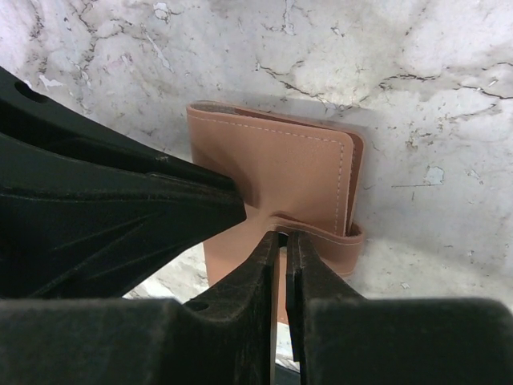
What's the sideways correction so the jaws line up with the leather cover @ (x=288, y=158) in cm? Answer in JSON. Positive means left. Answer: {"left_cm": -0.2}
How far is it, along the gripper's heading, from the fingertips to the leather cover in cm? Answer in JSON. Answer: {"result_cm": 1.6}
